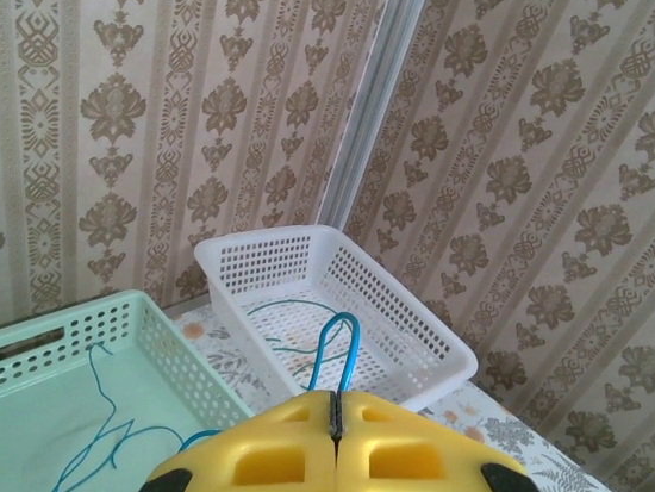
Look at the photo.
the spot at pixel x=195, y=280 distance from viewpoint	0.714 m.
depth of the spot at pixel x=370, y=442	0.070 m.
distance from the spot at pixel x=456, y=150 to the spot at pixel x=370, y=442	0.689 m.
